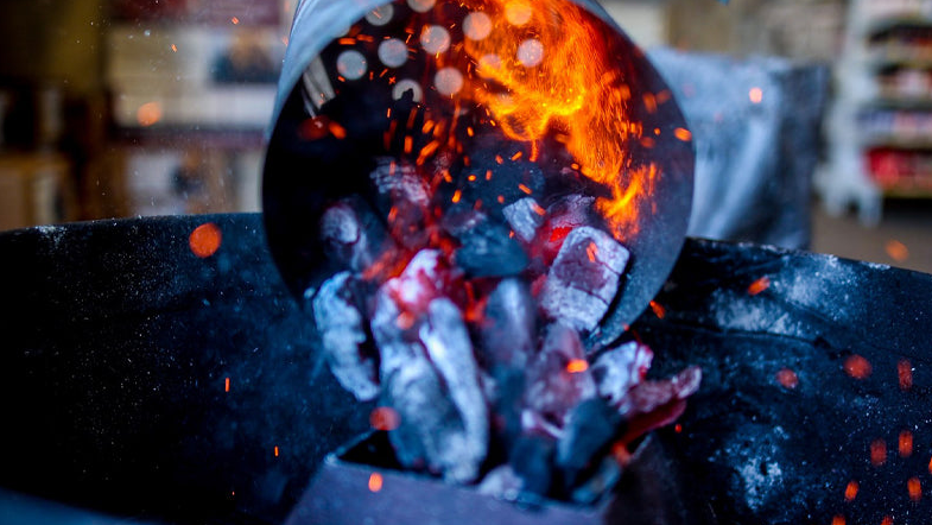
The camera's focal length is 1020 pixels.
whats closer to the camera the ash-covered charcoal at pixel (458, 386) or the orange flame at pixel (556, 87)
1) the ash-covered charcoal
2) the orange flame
1) the ash-covered charcoal

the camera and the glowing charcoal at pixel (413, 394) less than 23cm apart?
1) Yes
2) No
2) No

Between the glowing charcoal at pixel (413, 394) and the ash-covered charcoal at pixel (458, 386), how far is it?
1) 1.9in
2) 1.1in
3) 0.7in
3) 0.7in

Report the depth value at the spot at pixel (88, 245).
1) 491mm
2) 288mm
1) 491mm

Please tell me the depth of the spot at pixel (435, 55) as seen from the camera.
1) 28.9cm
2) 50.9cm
2) 50.9cm

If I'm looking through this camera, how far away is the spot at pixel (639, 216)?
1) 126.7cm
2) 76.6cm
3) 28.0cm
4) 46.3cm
4) 46.3cm

